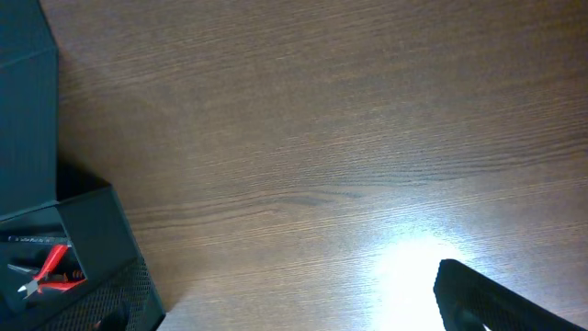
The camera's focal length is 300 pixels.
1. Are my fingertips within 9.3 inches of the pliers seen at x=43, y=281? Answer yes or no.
No
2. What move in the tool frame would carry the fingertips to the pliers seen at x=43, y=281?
Left: 11.7 inches, down: 8.0 inches, forward: 7.4 inches
